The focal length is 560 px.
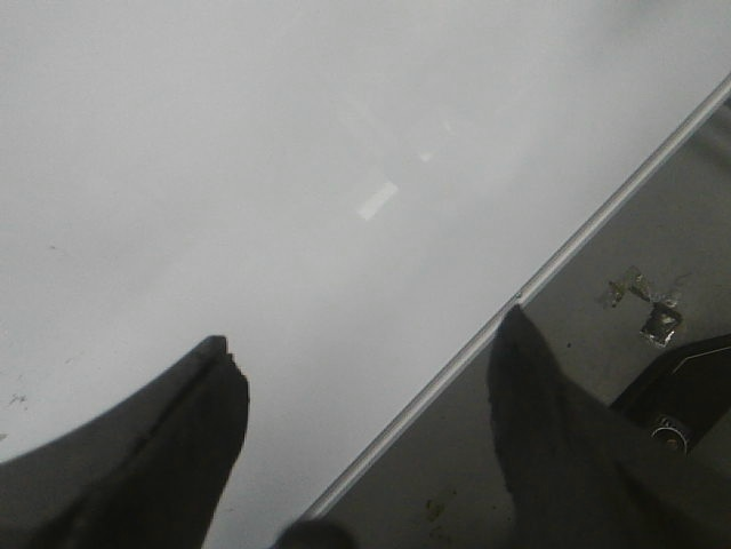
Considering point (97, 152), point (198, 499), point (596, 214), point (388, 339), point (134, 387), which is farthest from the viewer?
point (596, 214)

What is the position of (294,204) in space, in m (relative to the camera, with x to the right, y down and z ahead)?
(-0.040, -0.025, 0.306)

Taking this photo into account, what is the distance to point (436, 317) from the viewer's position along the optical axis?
39.6 cm

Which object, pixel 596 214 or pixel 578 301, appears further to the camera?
pixel 578 301

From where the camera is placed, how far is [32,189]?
242mm

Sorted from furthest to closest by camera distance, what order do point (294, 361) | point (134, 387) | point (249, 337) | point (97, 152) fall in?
point (294, 361), point (249, 337), point (134, 387), point (97, 152)

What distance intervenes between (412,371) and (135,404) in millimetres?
335

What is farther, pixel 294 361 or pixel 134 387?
pixel 294 361

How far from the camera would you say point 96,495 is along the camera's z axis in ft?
0.218

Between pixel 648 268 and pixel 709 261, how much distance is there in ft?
0.358

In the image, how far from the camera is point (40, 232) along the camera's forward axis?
0.250m

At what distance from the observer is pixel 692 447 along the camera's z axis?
2.730ft

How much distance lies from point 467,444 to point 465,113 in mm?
875

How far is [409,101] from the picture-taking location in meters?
0.313

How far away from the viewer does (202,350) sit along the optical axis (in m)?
0.103

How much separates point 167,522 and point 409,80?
0.266 meters

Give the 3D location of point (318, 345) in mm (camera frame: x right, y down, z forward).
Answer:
(-31, 61, 355)

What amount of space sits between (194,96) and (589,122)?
0.265 m

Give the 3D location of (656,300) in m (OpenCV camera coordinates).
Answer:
(0.549, 0.097, 1.069)

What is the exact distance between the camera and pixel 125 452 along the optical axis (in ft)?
0.243

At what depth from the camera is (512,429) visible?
0.346ft

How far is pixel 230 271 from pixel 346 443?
17.3 cm

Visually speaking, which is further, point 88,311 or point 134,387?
point 134,387
